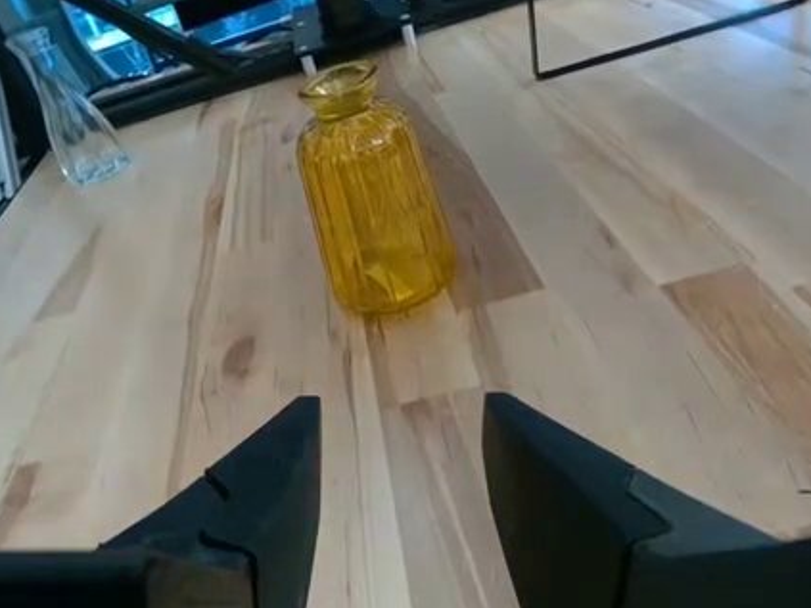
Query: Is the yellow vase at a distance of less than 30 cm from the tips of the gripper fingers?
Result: Yep
